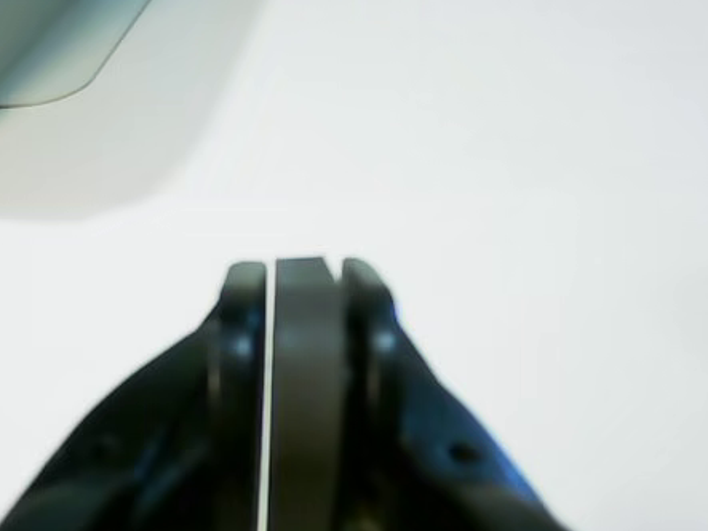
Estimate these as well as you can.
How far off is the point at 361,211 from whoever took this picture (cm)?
around 35.5cm
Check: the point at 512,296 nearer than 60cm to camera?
yes
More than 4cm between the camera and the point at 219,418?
yes
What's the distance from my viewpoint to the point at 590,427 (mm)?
around 250mm
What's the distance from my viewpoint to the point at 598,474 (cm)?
around 23.6cm
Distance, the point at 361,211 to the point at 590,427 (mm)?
around 141mm
